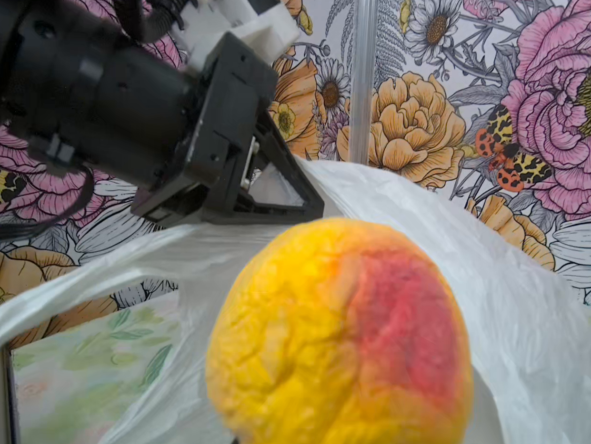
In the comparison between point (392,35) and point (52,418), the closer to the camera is point (52,418).
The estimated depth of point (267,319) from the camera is 6.7 centimeters.
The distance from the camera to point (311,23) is 66.1 centimeters.
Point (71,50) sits 14.2 centimeters from the camera.
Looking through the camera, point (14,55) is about 13.7 centimeters away.
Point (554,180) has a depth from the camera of 50.5 centimeters.
